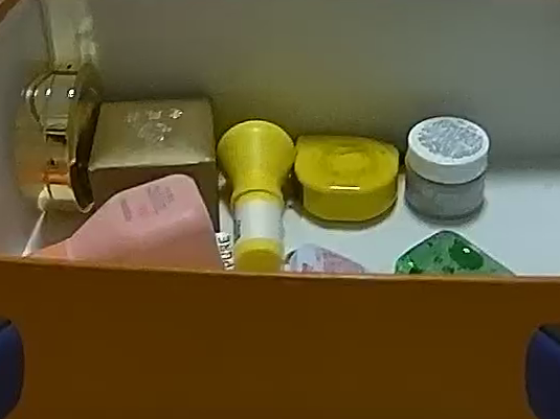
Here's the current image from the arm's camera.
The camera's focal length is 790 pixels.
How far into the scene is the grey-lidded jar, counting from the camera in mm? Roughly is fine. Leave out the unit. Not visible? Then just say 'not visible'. 359
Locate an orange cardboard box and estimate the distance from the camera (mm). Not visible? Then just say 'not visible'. (321, 379), 202 mm
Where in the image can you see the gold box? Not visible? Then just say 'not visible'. (154, 144)
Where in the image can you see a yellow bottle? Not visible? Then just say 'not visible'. (253, 186)
